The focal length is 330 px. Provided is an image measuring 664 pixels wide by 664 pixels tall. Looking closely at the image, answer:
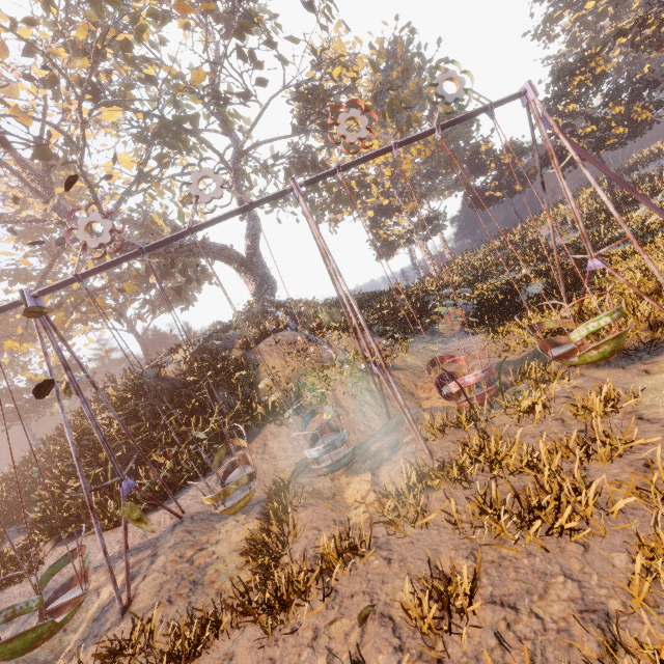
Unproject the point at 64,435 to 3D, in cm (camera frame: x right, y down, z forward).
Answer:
(-1712, 662, 2128)

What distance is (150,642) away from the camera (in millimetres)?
4773

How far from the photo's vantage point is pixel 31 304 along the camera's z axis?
675 cm

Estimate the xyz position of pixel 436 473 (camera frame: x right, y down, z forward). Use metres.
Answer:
(1.63, 2.21, 5.19)

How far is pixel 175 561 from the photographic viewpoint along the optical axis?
6781 millimetres

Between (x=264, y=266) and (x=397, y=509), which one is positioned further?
(x=264, y=266)

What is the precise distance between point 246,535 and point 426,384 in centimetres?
708

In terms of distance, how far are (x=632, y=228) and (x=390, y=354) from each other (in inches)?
582

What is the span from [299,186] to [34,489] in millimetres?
22975

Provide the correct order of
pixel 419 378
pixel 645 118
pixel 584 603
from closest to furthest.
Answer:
pixel 584 603, pixel 419 378, pixel 645 118

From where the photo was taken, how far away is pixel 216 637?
4438 mm

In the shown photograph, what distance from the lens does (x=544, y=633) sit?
9.34 feet

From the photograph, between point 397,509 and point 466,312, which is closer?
point 397,509

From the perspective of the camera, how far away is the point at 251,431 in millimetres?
12367

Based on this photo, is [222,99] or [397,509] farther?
[222,99]

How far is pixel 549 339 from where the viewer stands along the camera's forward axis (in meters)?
8.39

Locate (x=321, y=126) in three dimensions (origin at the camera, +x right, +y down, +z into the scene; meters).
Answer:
(-0.75, -14.25, 22.97)

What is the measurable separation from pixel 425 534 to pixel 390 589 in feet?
2.83

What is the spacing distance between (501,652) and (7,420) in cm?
4973

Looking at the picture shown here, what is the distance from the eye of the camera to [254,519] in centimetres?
782

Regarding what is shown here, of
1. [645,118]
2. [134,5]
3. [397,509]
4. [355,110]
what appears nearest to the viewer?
[397,509]

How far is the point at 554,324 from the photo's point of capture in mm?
8328

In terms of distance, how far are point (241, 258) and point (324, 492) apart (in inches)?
704
